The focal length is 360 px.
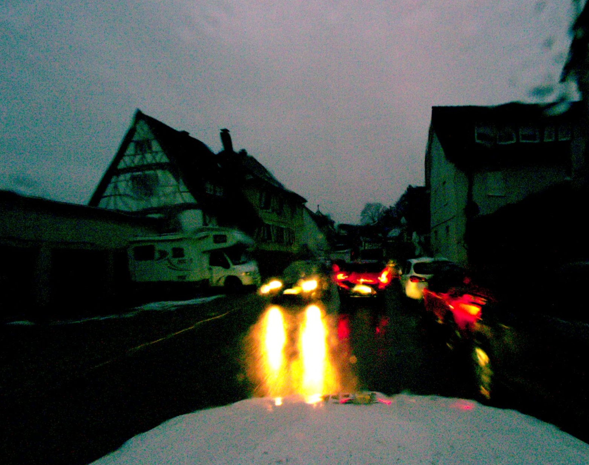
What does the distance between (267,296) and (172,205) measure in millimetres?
11864

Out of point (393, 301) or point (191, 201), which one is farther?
point (191, 201)

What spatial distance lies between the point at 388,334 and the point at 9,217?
13259mm

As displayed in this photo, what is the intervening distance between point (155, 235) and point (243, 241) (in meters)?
3.94

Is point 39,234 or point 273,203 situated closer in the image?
point 39,234

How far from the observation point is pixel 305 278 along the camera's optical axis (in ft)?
43.8

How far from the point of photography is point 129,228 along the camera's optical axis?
62.4 feet

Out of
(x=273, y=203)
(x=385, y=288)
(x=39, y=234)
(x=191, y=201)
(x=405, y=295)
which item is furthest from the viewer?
(x=273, y=203)

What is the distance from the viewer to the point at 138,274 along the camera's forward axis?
1770cm

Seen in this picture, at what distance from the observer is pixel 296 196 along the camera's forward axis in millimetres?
37355

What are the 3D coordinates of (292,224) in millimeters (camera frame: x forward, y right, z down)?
(37384, -48, -765)

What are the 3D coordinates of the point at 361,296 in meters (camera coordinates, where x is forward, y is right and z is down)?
(11.38, 2.15, 2.01)

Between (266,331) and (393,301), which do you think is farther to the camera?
(393,301)

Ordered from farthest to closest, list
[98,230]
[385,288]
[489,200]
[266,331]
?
1. [489,200]
2. [98,230]
3. [385,288]
4. [266,331]

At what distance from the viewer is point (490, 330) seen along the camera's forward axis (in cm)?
328

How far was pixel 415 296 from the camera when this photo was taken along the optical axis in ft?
33.8

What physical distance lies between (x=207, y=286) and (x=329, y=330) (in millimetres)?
10349

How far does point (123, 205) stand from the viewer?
2523 centimetres

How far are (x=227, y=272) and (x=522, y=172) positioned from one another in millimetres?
16051

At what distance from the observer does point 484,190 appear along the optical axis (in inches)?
737

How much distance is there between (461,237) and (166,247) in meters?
14.8

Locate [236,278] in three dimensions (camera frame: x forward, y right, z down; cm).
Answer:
(1661, -253, 205)

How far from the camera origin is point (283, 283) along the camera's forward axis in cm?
1339
